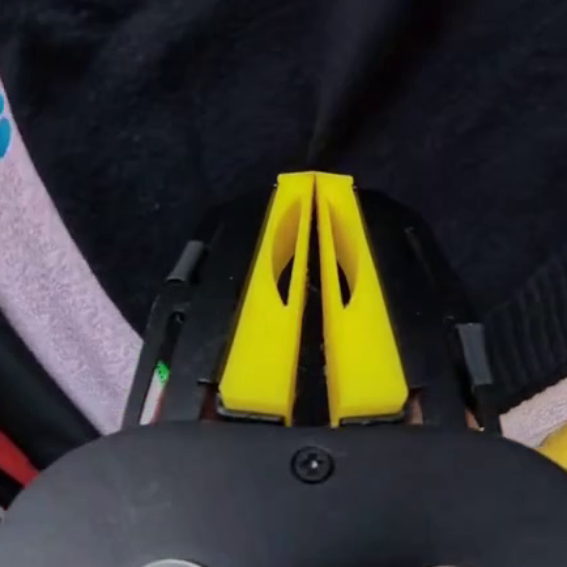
Let me know the depth of the spot at [468, 89]. I need it in cm. Answer: 14.6 cm.
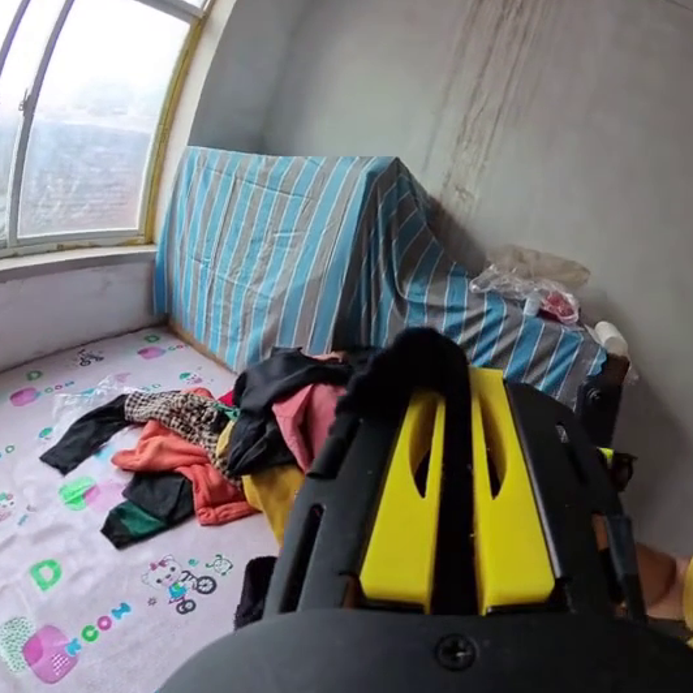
Let me know the depth of the spot at [377, 334]. I need it in cm. Answer: 134.7 cm.
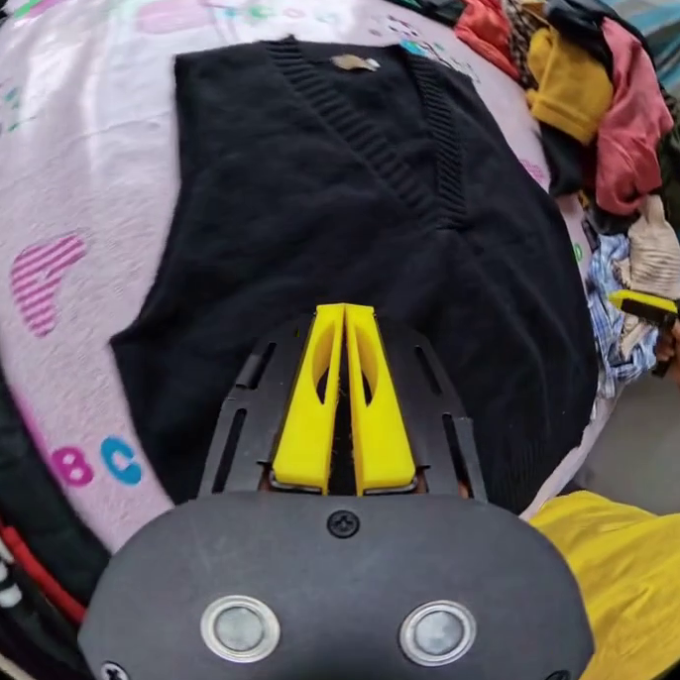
Let me know the depth of the spot at [361, 151]. I need it in cm. Answer: 21.8 cm.
